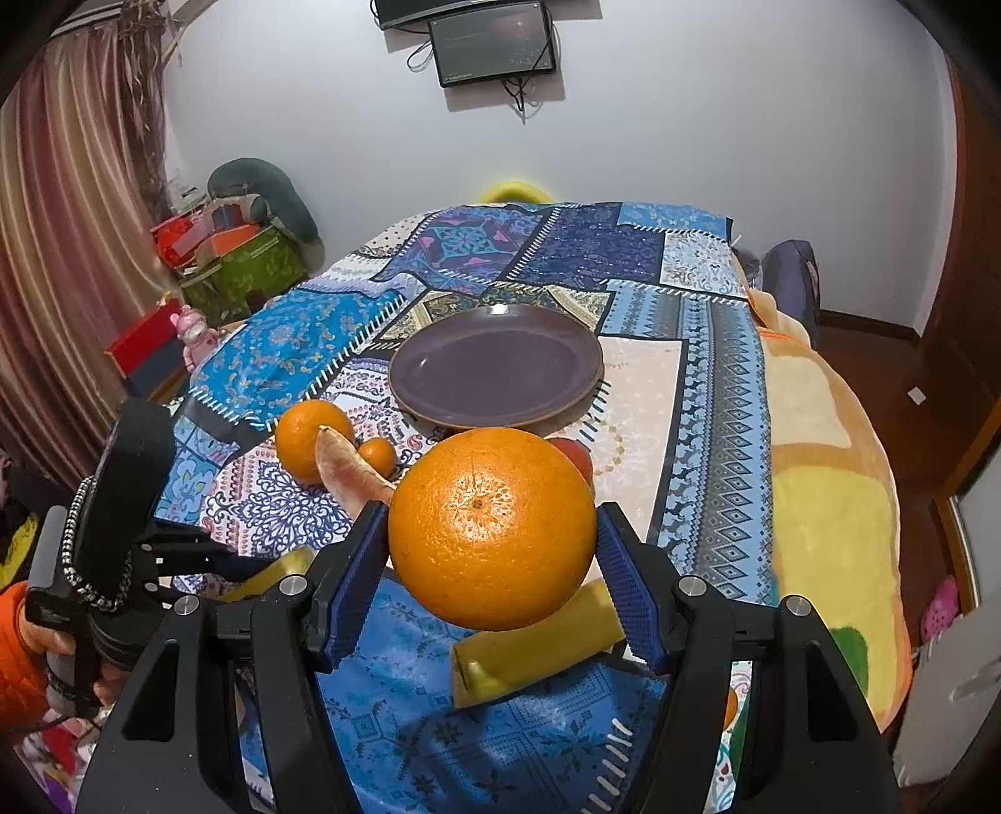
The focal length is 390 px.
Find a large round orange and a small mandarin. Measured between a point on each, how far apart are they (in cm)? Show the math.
Large round orange: at (492, 526), depth ≈ 9.4 cm
Small mandarin: at (377, 454), depth ≈ 27.3 cm
Difference in the image plane ≈ 8.2 cm
Depth difference = 27.3 - 9.4 = 17.9 cm
Straight-line distance = √(difference in the image plane² + depth difference²) = √(8.2² + 17.9²) = 19.7 cm
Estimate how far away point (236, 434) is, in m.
0.32
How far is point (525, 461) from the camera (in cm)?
10.5
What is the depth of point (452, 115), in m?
1.07
